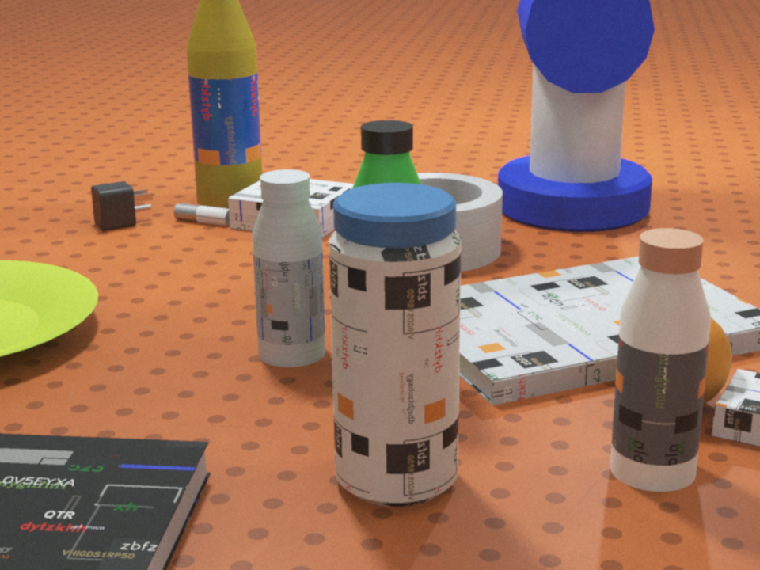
greater camera distance (the jar, the battery): battery
width of the bottle at x=661, y=365 (centimeters): 4
width of the jar in scene (centimeters): 6
the jar length estimate (centimeters): 16
